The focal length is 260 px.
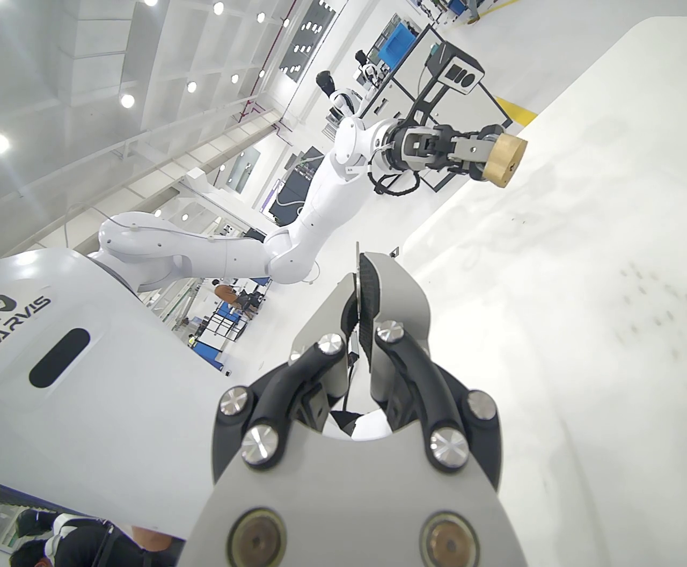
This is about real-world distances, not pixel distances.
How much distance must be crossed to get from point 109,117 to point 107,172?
911 millimetres

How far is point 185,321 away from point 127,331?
5225mm

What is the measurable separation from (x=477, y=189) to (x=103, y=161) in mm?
5374

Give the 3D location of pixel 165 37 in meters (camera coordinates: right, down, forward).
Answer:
(-2.614, -3.295, 3.234)

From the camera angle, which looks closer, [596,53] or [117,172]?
[596,53]

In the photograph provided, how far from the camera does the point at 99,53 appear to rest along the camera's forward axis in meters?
2.664

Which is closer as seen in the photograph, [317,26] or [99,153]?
[99,153]

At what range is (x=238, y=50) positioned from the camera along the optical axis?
14.891 feet

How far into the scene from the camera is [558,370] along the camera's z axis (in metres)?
0.229

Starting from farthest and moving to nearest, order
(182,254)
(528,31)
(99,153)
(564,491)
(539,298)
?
(99,153) → (528,31) → (182,254) → (539,298) → (564,491)

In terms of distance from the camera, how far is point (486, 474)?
2.24 inches

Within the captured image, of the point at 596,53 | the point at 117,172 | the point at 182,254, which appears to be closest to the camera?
the point at 182,254

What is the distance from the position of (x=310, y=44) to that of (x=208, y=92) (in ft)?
7.538

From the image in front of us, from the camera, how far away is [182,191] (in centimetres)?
494.5

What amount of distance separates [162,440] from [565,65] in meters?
2.804

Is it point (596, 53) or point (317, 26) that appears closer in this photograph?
point (596, 53)

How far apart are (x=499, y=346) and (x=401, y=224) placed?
2.436m

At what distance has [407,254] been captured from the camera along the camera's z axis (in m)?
0.611

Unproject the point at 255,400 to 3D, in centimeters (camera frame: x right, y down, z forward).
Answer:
(-2.7, 3.8, 7.3)

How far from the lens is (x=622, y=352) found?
7.64 inches

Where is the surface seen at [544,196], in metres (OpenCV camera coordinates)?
(0.278, -0.106, 0.356)

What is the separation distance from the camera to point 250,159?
5.635 meters

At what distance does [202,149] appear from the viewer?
16.589 feet
